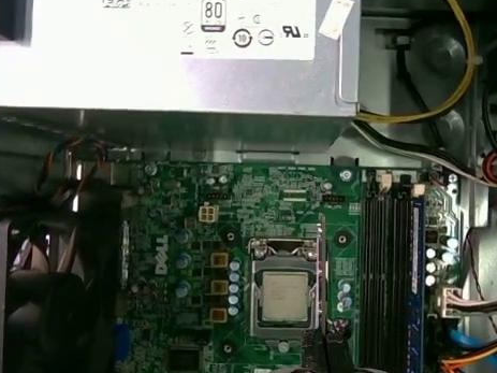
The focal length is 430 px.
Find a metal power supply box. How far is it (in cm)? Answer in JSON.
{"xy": [193, 16], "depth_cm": 14.7}
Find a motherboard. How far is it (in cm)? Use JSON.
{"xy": [248, 256], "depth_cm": 28.5}
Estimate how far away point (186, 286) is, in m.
0.282
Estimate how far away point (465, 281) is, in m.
0.295
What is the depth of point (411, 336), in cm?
26.9
